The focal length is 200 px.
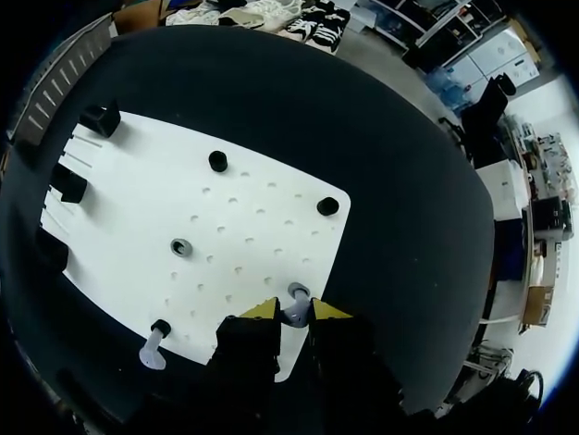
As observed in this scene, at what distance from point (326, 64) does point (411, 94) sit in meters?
2.033

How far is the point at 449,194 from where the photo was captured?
0.194 metres

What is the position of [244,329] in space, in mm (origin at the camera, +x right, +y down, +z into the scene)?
(-20, 48, 73)

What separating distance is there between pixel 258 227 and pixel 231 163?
4.8 centimetres

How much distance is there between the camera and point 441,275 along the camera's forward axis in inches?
6.78

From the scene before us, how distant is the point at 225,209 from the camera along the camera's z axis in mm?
122

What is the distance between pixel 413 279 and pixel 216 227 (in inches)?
7.26

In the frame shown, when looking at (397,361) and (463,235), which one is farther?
(463,235)

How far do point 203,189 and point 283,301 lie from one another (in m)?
0.092

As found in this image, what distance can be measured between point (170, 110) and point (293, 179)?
12.8 centimetres

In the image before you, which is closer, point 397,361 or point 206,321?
point 206,321

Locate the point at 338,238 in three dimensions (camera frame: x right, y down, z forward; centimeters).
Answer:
(3.5, 1.5, 13.7)

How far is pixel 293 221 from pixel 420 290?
155mm

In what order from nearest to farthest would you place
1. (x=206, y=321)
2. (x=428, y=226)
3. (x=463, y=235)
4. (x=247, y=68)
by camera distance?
(x=206, y=321) < (x=247, y=68) < (x=428, y=226) < (x=463, y=235)

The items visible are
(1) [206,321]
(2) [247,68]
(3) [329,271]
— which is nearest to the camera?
(1) [206,321]

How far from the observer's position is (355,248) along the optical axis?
0.487 ft

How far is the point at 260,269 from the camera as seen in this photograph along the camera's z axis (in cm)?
12.2

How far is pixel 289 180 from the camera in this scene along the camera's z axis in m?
0.135

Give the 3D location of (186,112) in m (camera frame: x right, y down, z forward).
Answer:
(-0.088, -0.091, 0.133)

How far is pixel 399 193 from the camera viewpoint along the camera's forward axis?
16.8 cm

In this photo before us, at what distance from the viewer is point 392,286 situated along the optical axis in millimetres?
152

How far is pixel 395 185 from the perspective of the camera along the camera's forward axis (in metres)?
0.169

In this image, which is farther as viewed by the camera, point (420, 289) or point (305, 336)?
point (420, 289)
